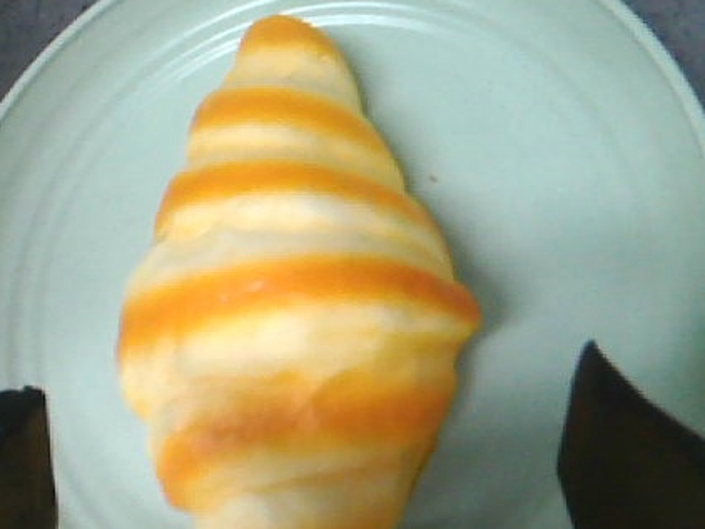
- What is the plate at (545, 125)'s position relative to the fingertips, in the tool frame? Answer in centimeters.
- 6 centimetres to the right; 2 centimetres up; 11 centimetres forward
- Is the separation between the bread and the tool tip below 9 centimetres?
- yes
